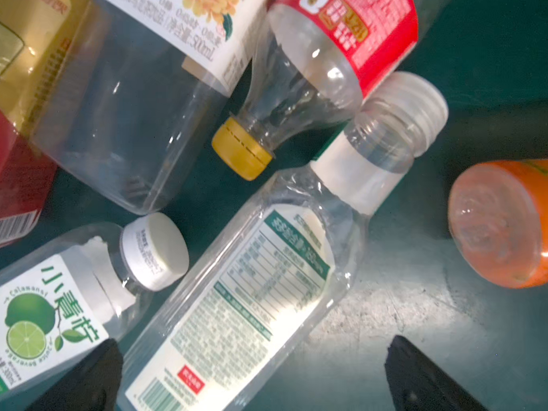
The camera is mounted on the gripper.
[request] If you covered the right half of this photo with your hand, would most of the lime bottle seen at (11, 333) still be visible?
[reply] yes
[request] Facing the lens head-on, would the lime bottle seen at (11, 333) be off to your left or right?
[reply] right
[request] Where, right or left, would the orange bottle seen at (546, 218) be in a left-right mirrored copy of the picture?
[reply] left
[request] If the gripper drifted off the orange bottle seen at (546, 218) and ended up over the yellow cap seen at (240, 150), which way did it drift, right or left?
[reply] left
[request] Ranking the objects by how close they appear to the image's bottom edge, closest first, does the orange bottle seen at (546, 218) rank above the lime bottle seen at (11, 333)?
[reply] no
